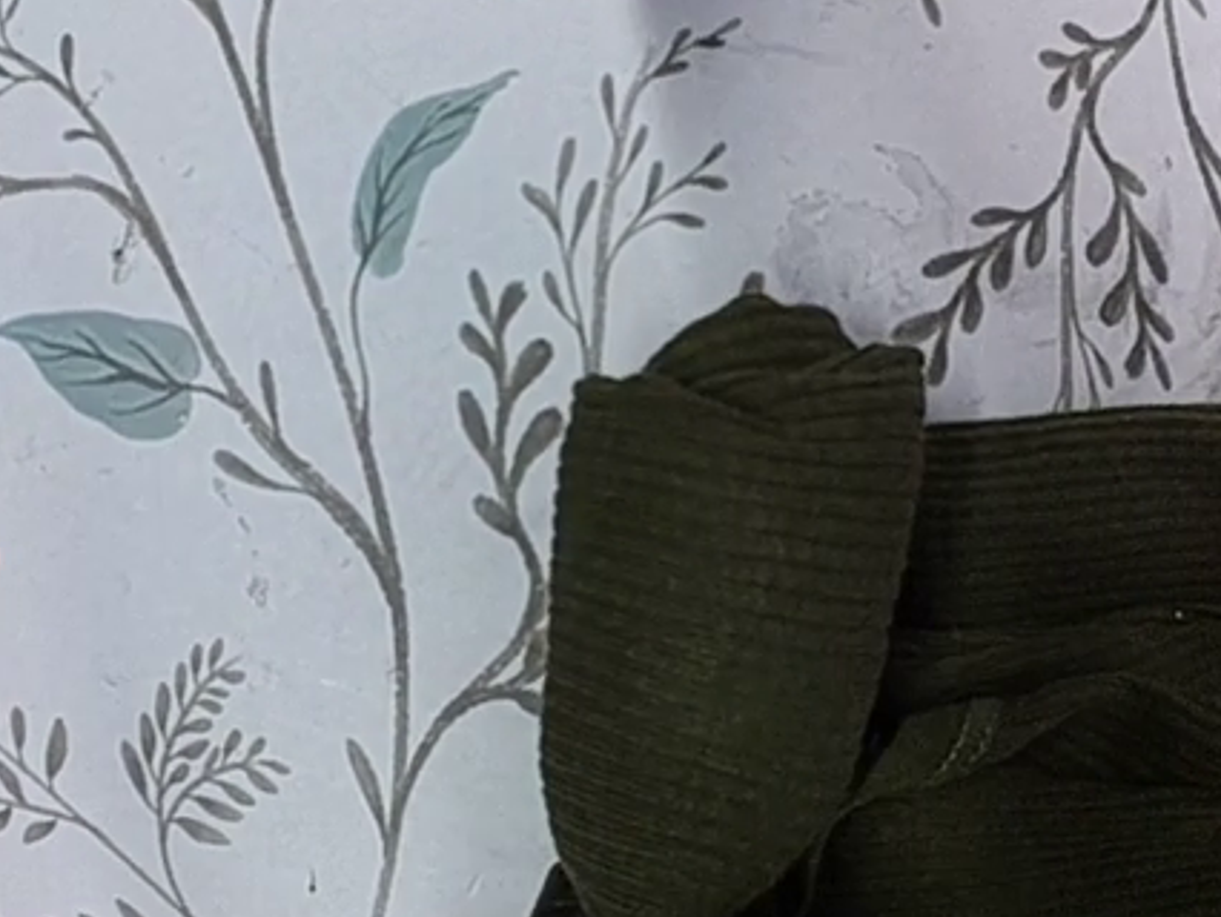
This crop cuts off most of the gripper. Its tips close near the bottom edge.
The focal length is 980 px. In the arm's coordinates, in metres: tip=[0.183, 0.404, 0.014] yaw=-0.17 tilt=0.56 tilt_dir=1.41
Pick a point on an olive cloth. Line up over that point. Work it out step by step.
Olive cloth: at (1090, 749)
Going straight down, the gripper lands at: (654, 895)
Gap right in the image ≈ 0.044 m
Gap up in the image ≈ 0.016 m
Image right, in the arm's axes = (cos(yaw), sin(yaw)) = (cos(-0.17), sin(-0.17)) = (0.986, -0.169)
Image up, in the arm's axes = (-sin(yaw), cos(yaw)) = (0.169, 0.986)
Move = gap right × image right + gap up × image up = 0.044 × (0.986, -0.169) + 0.016 × (0.169, 0.986) = (0.046, 0.008) m
Goal = tip + move = (0.183, 0.404) + (0.046, 0.008) = (0.229, 0.412) m
Distance to move = √(0.046² + 0.008²) = 0.047 m
Lined up before moving (within 0.02 m)? 0.047 ≥ 0.02, so no
